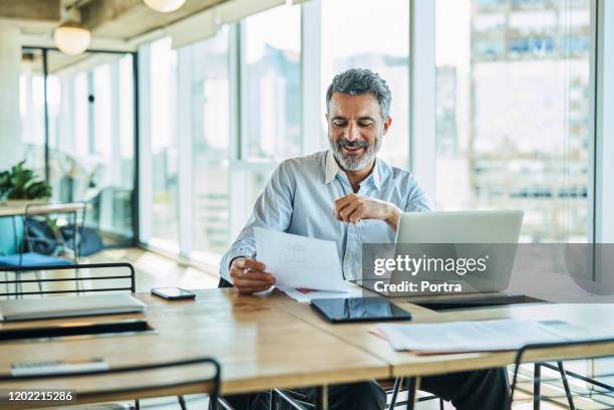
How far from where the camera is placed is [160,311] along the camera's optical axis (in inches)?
79.7

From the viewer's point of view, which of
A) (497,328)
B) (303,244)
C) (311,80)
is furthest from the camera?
(311,80)

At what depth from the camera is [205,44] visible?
8.23 metres

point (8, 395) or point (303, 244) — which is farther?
point (303, 244)

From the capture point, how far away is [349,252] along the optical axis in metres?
2.73

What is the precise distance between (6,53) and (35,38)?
1.13 metres

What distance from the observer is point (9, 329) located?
177 cm

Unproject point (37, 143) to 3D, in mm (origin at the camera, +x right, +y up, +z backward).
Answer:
(-3420, 783, -9578)

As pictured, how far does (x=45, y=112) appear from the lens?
31.5 feet

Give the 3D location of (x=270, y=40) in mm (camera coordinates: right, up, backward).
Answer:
(-328, 1468, -6750)

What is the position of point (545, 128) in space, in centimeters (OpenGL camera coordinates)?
(163, 52, -515)

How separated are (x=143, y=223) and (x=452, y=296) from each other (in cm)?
839

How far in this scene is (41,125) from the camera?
9.59m

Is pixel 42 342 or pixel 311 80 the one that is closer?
pixel 42 342

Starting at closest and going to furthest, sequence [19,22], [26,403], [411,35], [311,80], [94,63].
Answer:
[26,403]
[411,35]
[311,80]
[19,22]
[94,63]

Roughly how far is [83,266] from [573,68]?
95.8 inches

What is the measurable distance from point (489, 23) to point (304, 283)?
5.20 m

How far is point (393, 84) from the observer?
475 centimetres

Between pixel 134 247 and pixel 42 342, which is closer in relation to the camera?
pixel 42 342

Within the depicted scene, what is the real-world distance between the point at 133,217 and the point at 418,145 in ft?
21.9

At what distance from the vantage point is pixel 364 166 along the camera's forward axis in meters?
2.79

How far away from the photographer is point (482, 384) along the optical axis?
2.17m

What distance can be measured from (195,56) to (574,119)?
5699 millimetres
